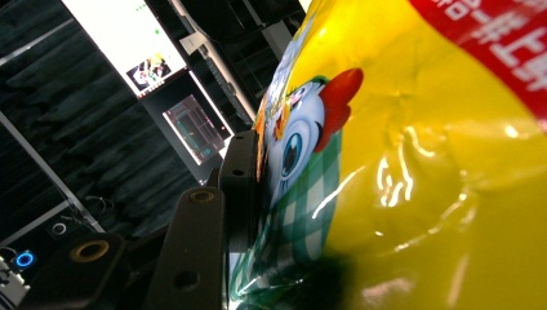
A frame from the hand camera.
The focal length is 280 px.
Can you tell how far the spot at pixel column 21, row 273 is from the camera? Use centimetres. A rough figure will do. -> 203 cm
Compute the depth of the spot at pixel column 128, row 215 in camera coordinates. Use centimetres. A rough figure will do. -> 229 cm
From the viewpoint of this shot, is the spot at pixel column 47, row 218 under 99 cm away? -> no
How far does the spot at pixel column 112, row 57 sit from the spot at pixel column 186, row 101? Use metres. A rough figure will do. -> 0.46 m
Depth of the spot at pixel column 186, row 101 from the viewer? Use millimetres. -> 1718 mm
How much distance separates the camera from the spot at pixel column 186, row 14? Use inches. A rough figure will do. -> 41 in
